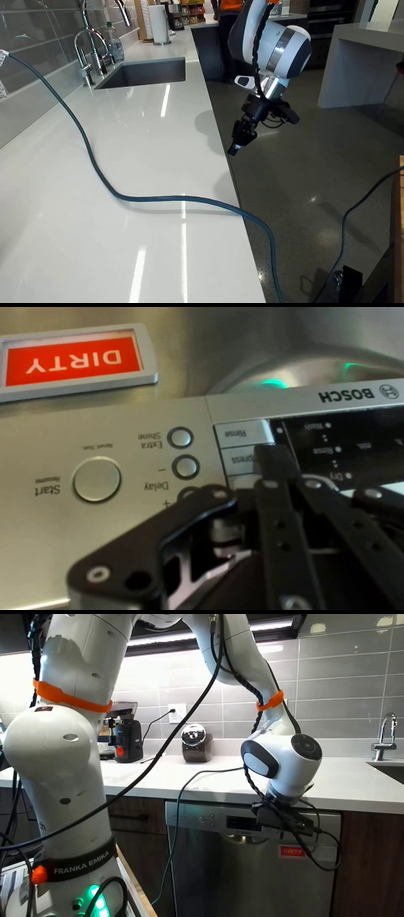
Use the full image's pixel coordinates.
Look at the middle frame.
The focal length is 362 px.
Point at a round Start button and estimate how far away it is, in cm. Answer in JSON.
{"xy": [96, 480], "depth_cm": 16.2}
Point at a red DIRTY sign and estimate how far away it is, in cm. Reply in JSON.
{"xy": [72, 359], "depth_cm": 21.0}
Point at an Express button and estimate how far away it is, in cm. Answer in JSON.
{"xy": [237, 460], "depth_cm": 17.5}
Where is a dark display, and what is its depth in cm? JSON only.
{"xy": [383, 439], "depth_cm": 19.5}
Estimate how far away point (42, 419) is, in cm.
17.7
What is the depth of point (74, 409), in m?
0.182
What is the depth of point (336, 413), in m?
0.200
